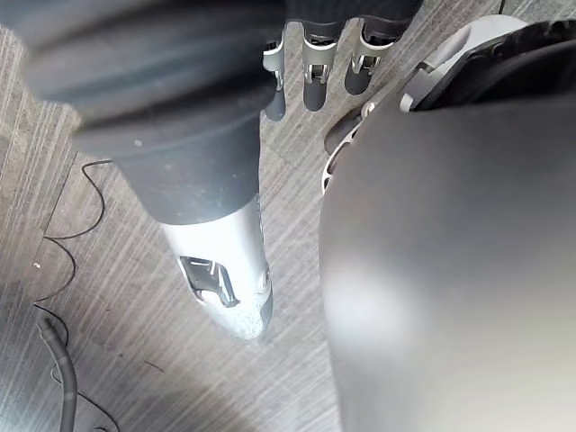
how far away is the point at (514, 221) from the camera in this shot
[A] 0.038 metres
[B] 0.075 metres
[C] 0.053 metres
[D] 0.027 metres
B
How far is the point at (544, 13) from me, looking through this camera?
[A] 0.630 metres
[B] 0.447 metres
B
distance camera the point at (500, 107)
[A] 0.052 metres
[B] 0.194 metres
[C] 0.375 metres
[D] 0.100 metres
D
depth from camera for the point at (429, 310)
[A] 0.230 metres
[B] 0.046 metres
[C] 0.134 metres
[D] 0.079 metres
D
Give the 3D distance separating the point at (514, 221) and the point at (544, 13).
[A] 0.649 metres
[B] 1.180 metres
[C] 2.143 metres
[D] 3.892 metres
A
